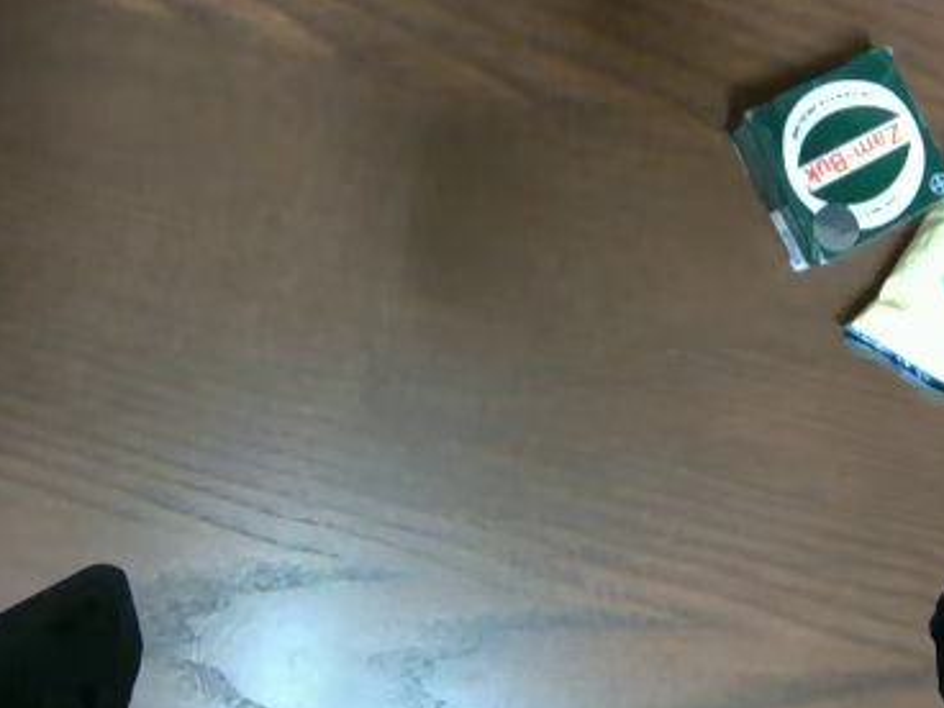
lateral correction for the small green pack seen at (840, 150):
Right
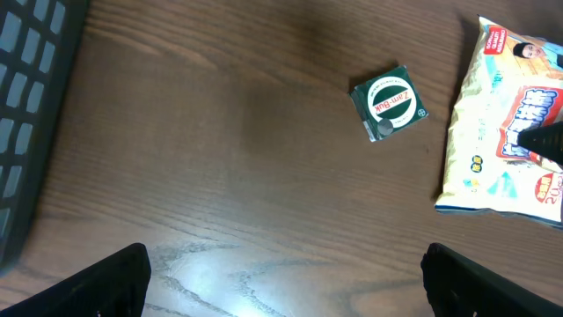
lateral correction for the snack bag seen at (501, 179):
Right
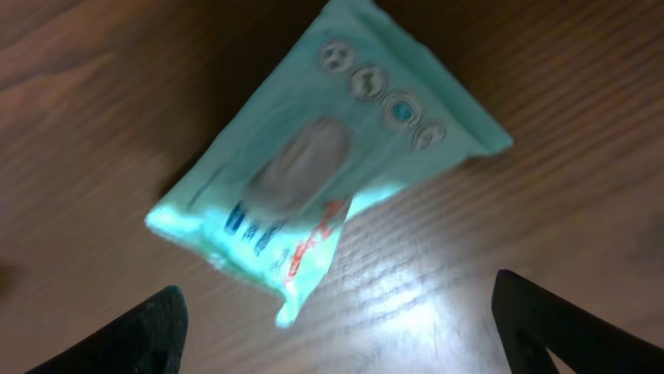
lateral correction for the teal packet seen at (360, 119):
Right
